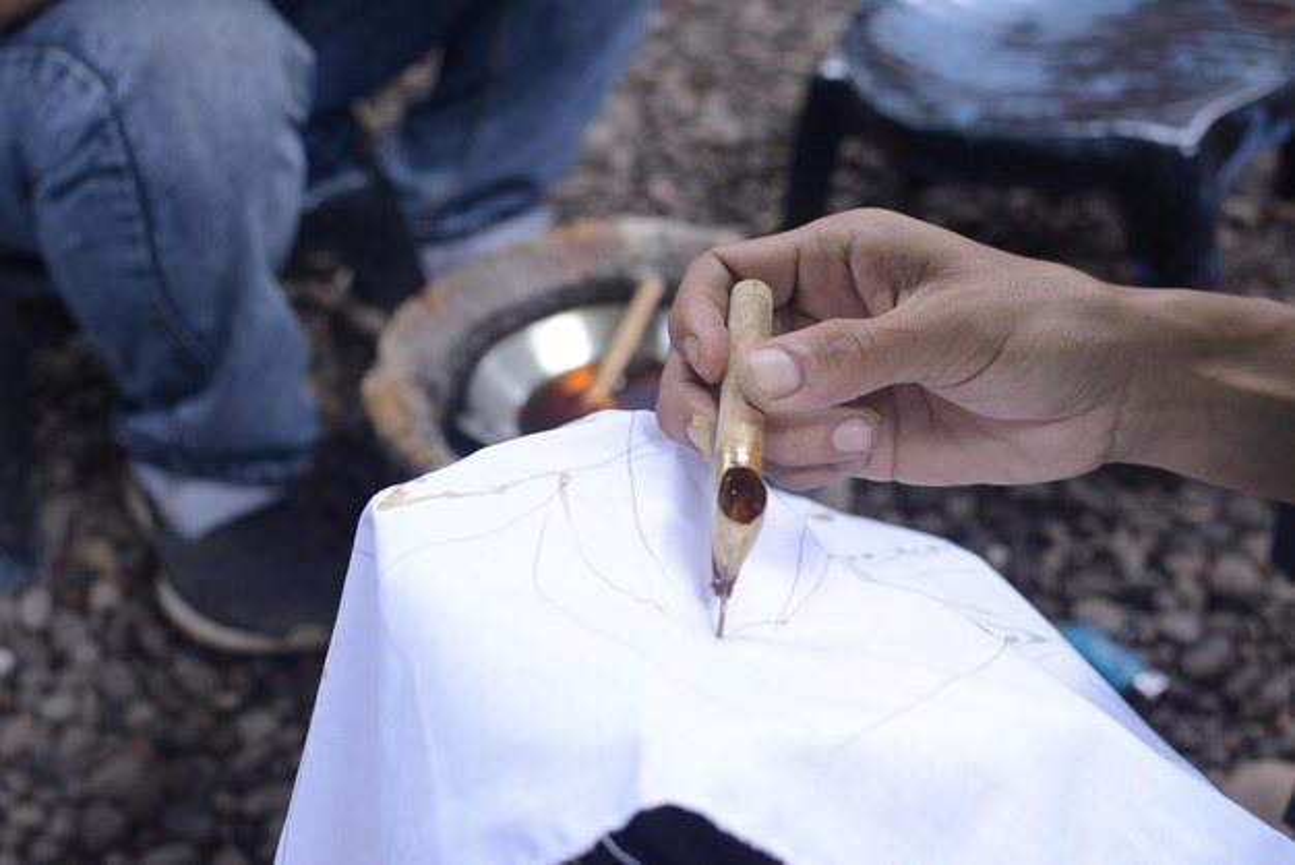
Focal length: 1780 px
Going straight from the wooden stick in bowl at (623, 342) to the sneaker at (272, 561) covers 283 millimetres.
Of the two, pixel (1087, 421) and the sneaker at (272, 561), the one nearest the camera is pixel (1087, 421).
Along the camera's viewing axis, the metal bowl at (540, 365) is 1197 millimetres out.
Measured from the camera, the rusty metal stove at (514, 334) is 1198 millimetres away.
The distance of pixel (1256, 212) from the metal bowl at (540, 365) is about 739 millimetres.
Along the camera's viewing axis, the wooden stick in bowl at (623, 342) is 1164 millimetres out.
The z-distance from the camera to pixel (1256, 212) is 1582 millimetres.
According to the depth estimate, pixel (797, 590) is 797 millimetres from the camera.
